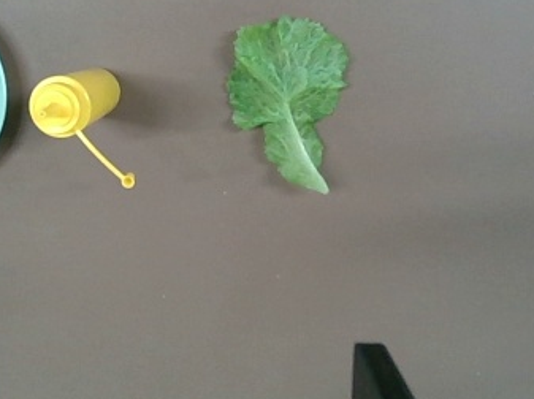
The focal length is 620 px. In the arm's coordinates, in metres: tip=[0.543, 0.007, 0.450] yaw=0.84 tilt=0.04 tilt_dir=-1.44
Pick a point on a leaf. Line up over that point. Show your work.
Leaf: pixel (287, 76)
Going straight down, the gripper lands at: (214, 129)
Offset right in the picture ≈ 0.071 m
Offset up in the picture ≈ 0.053 m
Picture right, in the arm's axes = (cos(yaw), sin(yaw)) = (cos(0.84), sin(0.84)) = (0.667, 0.745)
Picture up, in the arm's axes = (-sin(yaw), cos(yaw)) = (-0.745, 0.667)
Move = offset right * picture right + offset up * picture up = 0.071 * (0.667, 0.745) + 0.053 * (-0.745, 0.667) = (0.008, 0.088) m
Goal = tip + move = (0.543, 0.007) + (0.008, 0.088) = (0.551, 0.095) m
Length of the move = sqrt(0.008^2 + 0.088^2) = 0.088 m
Lined up already (within 0.02 m)? 0.088 >= 0.02, so no
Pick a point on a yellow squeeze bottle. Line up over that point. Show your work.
Yellow squeeze bottle: pixel (65, 103)
Going straight down, the gripper lands at: (214, 129)
Offset right in the picture ≈ -0.107 m
Offset up in the picture ≈ 0.041 m
Picture right, in the arm's axes = (cos(yaw), sin(yaw)) = (cos(0.84), sin(0.84)) = (0.667, 0.745)
Picture up, in the arm's axes = (-sin(yaw), cos(yaw)) = (-0.745, 0.667)
Move = offset right * picture right + offset up * picture up = -0.107 * (0.667, 0.745) + 0.041 * (-0.745, 0.667) = (-0.102, -0.052) m
Goal = tip + move = (0.543, 0.007) + (-0.102, -0.052) = (0.441, -0.045) m
Length of the move = sqrt((-0.102)^2 + (-0.052)^2) = 0.114 m
Lined up already (within 0.02 m)? 0.114 >= 0.02, so no
